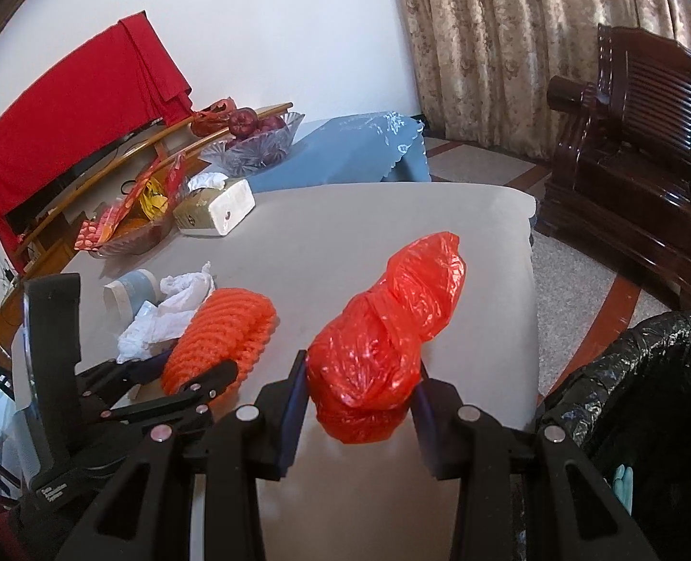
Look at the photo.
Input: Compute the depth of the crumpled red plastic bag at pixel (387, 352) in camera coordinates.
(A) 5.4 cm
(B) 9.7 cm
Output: (B) 9.7 cm
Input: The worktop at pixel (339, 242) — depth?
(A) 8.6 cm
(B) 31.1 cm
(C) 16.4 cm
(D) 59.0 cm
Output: (B) 31.1 cm
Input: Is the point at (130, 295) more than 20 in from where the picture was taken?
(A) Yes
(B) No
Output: (B) No
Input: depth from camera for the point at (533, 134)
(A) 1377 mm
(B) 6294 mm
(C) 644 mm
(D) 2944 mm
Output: (A) 1377 mm
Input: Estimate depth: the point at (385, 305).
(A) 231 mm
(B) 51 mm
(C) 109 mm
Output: (C) 109 mm
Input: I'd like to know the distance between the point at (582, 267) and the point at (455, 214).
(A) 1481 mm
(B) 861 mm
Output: (B) 861 mm
